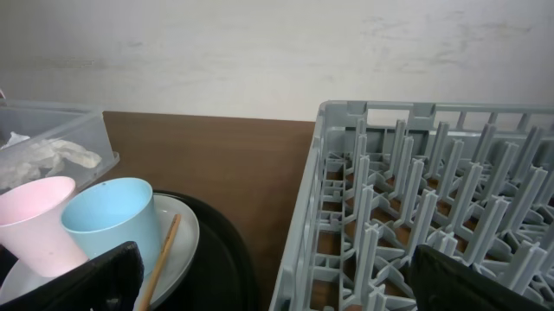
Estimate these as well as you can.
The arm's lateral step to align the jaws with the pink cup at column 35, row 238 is 0.214 m left.
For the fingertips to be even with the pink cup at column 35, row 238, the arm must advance 0.122 m.
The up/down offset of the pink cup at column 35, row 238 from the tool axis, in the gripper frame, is 0.100 m down.
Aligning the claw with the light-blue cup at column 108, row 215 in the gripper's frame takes 0.167 m left and 0.100 m down.
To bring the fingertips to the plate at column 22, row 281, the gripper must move 0.247 m left, 0.154 m down and 0.123 m forward.
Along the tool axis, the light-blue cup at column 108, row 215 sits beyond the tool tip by 0.156 m.
